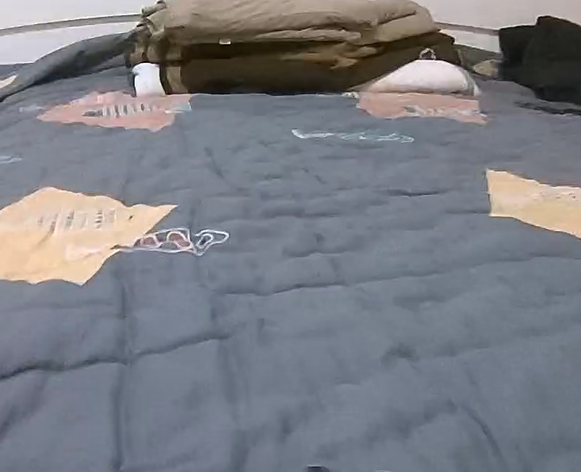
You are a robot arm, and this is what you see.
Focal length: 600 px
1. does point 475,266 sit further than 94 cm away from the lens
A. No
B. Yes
A. No
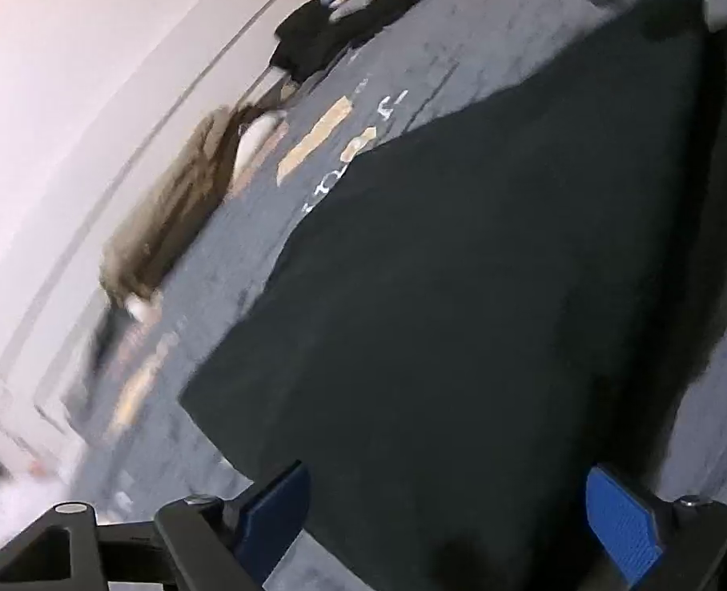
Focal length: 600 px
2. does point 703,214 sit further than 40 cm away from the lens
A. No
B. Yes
A. No
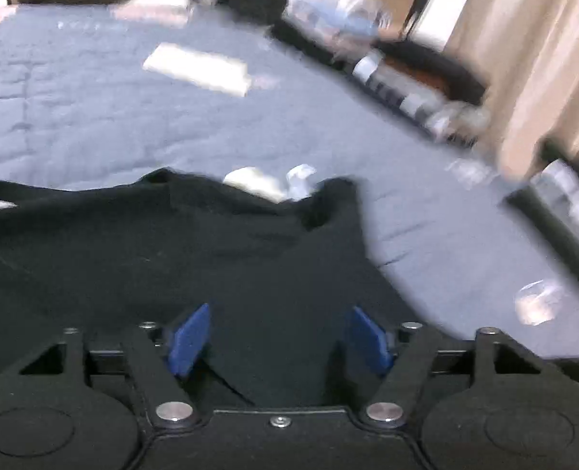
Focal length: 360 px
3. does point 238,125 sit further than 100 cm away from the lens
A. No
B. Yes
A. No
